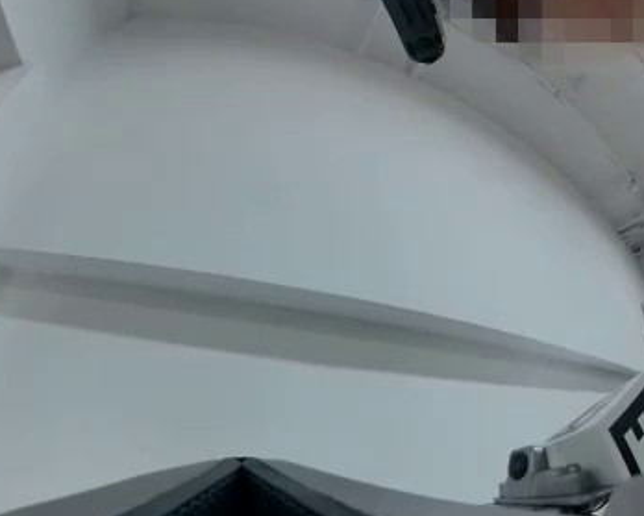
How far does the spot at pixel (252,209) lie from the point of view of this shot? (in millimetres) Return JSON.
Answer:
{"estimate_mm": 741}
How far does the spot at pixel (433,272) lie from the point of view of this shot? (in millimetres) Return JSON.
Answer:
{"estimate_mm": 885}
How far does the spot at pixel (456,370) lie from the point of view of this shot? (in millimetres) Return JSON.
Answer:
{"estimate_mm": 964}
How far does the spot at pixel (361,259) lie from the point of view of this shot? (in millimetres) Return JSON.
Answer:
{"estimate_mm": 792}
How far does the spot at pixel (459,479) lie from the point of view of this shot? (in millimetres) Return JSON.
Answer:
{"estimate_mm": 772}
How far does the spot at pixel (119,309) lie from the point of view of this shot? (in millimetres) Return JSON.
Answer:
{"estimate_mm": 617}
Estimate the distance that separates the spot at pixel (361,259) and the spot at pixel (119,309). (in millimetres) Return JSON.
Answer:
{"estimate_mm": 685}
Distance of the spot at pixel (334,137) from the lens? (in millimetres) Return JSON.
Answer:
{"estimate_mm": 1043}
